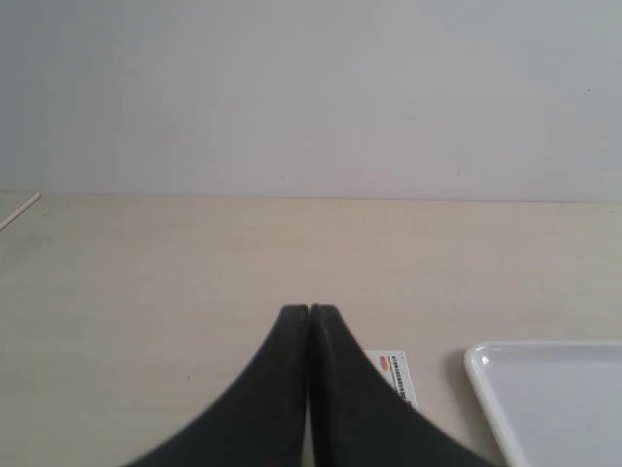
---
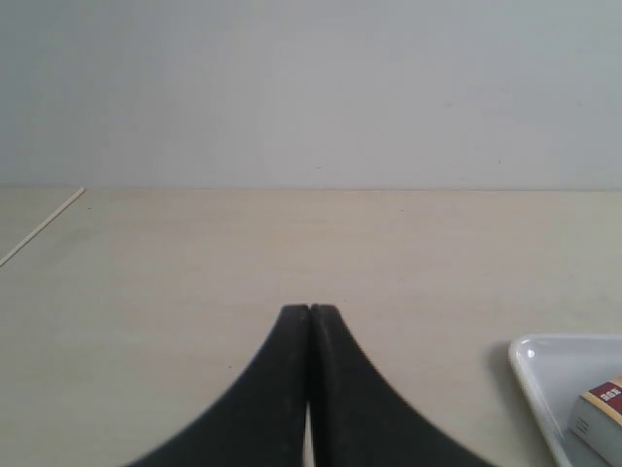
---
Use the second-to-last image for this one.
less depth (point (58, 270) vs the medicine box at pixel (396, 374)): medicine box at pixel (396, 374)
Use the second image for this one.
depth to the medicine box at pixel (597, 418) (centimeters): 31
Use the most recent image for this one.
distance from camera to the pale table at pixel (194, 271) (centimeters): 51
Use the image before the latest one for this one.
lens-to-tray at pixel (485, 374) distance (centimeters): 39
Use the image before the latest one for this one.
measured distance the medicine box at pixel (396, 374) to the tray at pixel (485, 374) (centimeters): 7
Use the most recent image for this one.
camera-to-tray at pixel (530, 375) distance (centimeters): 37
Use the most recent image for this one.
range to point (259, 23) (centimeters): 56
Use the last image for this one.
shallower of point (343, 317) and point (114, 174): point (343, 317)
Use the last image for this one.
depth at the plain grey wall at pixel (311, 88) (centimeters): 60
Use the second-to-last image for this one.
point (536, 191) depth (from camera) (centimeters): 69
